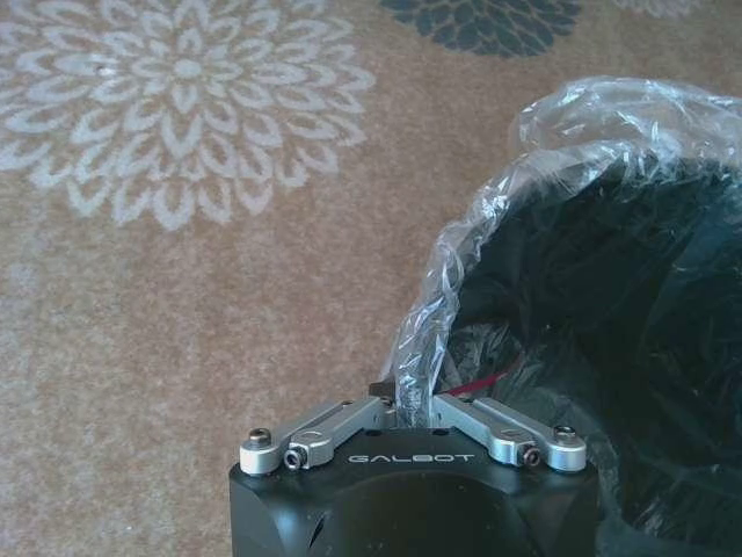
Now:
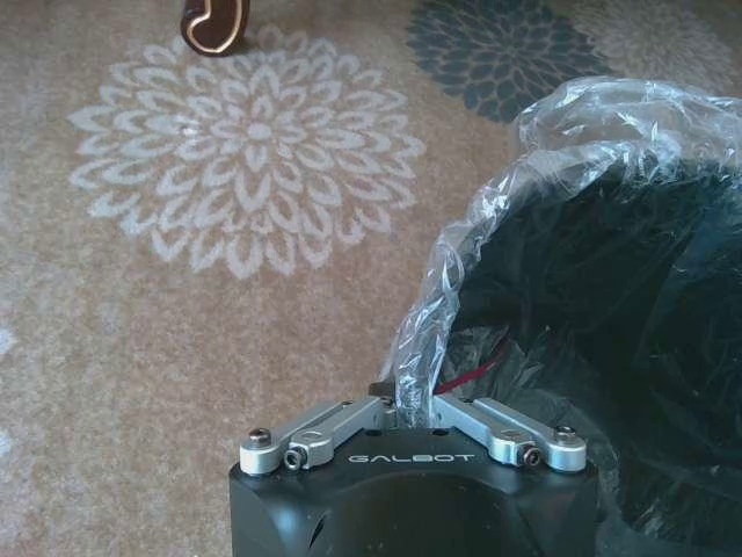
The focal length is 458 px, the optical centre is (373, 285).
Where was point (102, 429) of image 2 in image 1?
[18, 401]
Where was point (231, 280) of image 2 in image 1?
[159, 232]
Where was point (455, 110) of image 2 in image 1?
[407, 38]
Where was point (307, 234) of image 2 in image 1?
[245, 179]
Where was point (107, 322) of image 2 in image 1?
[19, 284]
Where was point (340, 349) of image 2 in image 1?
[284, 300]
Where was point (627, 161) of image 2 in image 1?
moved
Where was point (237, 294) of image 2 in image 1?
[166, 246]
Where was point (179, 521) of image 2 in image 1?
[109, 492]
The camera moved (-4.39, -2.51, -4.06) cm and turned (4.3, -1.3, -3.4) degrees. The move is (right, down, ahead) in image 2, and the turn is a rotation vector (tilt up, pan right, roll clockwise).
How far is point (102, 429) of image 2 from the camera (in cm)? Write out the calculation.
Match in image 1: (18, 401)
Lens distortion: small
Without the rotation = (18, 401) rotated by (-4.3, 1.3, 3.4) degrees = (20, 415)
Disparity in x = 20 - 102 = -82 px
Pixels from centre = 20 - 373 = -353 px
Depth = (focal length * move right - pixels from centre * move ahead) / disparity = (458 * (-4.39) - (-353) * (-4.06)) / (-82) = (-2010.62 - 1433.18) / (-82) = -3443.8 / (-82) = 42.0 cm
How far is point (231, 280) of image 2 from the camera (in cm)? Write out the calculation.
Match in image 1: (159, 232)
Lens distortion: small
Without the rotation = (159, 232) rotated by (-4.3, 1.3, 3.4) degrees = (175, 255)
Disparity in x = 175 - 231 = -56 px
Pixels from centre = 175 - 373 = -198 px
Depth = (focal length * move right - pixels from centre * move ahead) / disparity = (458 * (-4.39) - (-198) * (-4.06)) / (-56) = (-2010.62 - 803.88) / (-56) = -2814.5 / (-56) = 50.3 cm
